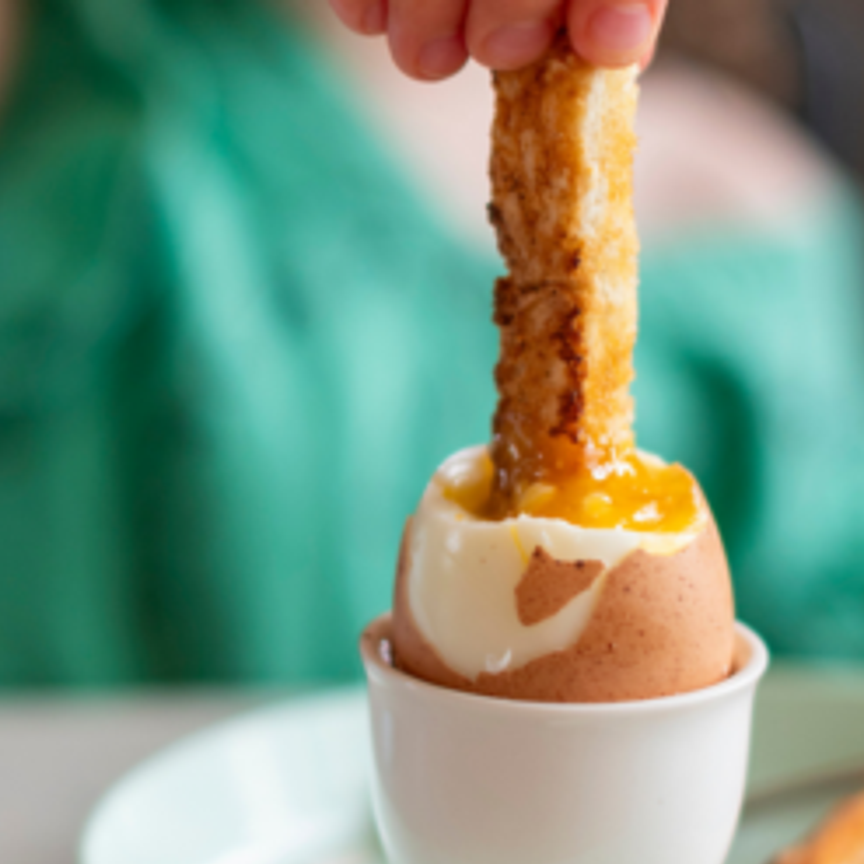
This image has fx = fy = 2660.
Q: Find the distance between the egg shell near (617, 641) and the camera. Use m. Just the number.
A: 0.331
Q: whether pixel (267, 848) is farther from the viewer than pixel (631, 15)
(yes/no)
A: yes
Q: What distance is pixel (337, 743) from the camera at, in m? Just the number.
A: 0.474
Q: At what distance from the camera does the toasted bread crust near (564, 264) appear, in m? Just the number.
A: 0.337
